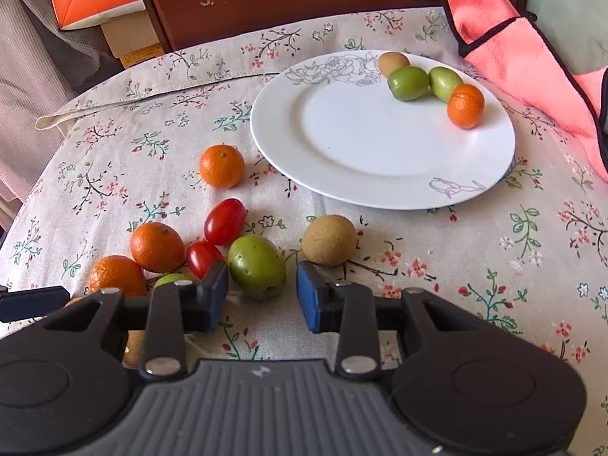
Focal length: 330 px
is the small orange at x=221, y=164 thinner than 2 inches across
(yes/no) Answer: Yes
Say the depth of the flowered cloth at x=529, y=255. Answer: From the lens, the flowered cloth at x=529, y=255 is about 6 inches away.
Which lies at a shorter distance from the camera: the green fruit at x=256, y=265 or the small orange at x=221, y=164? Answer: Of the small orange at x=221, y=164 and the green fruit at x=256, y=265, the one nearer the lens is the green fruit.
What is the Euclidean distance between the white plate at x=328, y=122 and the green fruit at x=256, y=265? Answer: The segment joining the white plate at x=328, y=122 and the green fruit at x=256, y=265 has a length of 5 inches.
